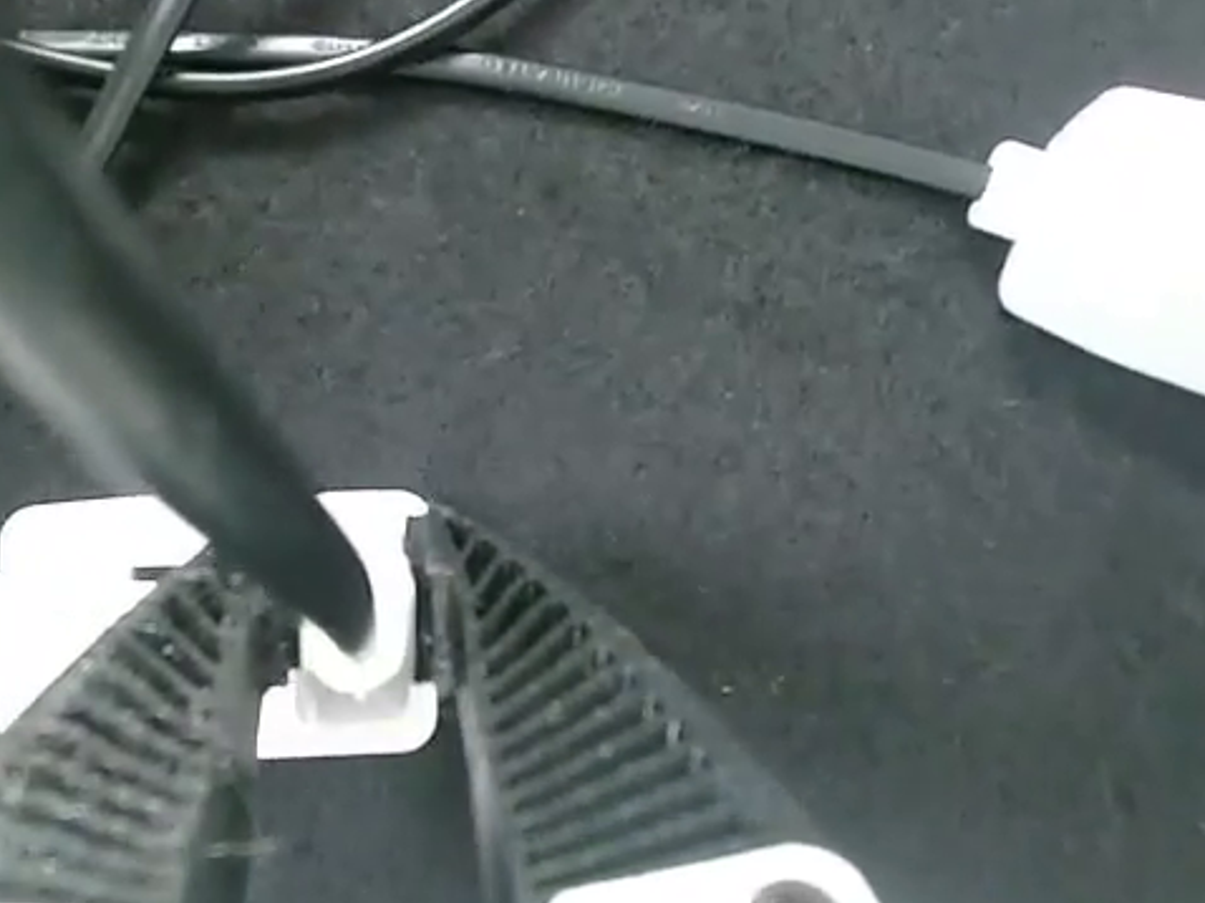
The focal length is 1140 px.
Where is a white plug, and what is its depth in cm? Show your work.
Location: (1133, 223)
Endpoints: (1116, 89), (1116, 361)
Span in the image = 361 − 89 = 272 px
Physical span ≈ 3.4 cm
Distance = focal length × physical span ÷ span in the image = 1140 × 3.4 ÷ 272 = 14.2 cm
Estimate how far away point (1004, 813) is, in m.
0.146
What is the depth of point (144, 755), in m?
0.093
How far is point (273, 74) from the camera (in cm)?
14.9
